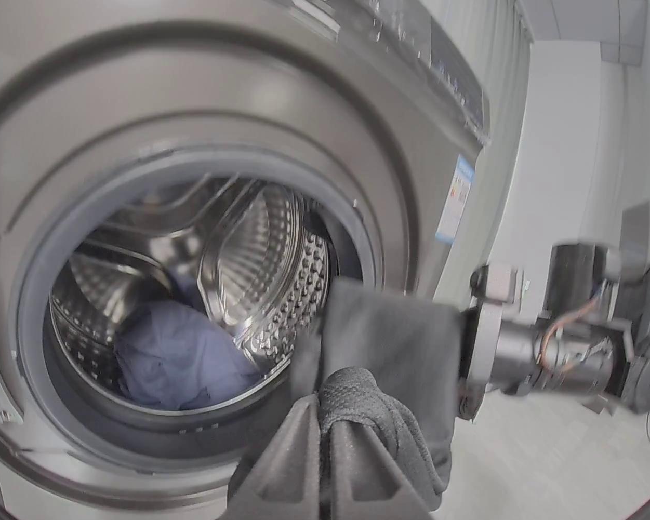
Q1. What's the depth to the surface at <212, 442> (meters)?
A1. 0.258m

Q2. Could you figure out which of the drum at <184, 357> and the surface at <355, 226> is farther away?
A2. The drum at <184, 357>

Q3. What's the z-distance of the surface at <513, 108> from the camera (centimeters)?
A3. 174.2cm

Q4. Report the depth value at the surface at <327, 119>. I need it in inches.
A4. 7.6in

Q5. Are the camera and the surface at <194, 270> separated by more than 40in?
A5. No

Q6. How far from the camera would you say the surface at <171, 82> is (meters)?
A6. 0.122m

